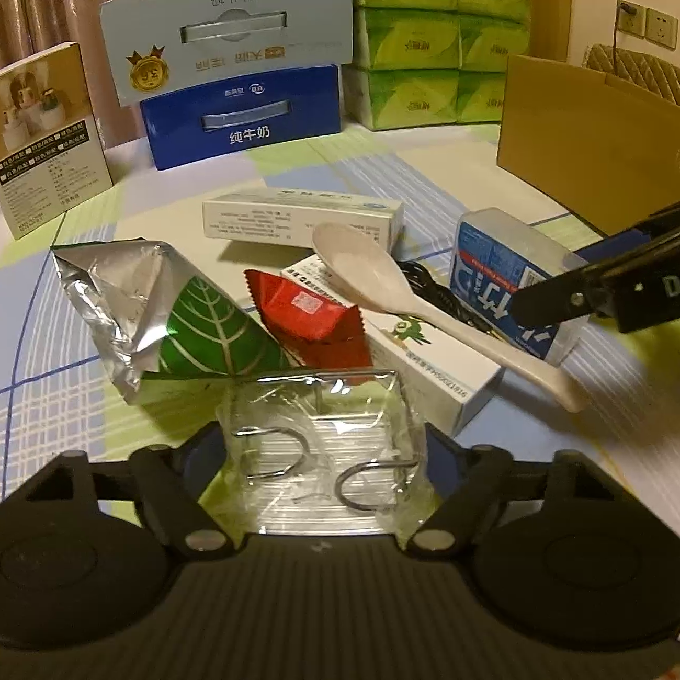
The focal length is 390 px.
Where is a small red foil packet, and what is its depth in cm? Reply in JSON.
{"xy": [322, 331], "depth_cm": 16.5}
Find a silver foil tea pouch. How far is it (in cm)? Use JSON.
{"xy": [165, 329], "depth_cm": 15.8}
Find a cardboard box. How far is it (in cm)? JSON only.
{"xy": [162, 46], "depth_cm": 29.2}
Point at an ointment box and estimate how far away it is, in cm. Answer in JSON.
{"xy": [450, 381], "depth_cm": 15.5}
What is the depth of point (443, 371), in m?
0.158
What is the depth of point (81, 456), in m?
0.084
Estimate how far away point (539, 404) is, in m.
0.170
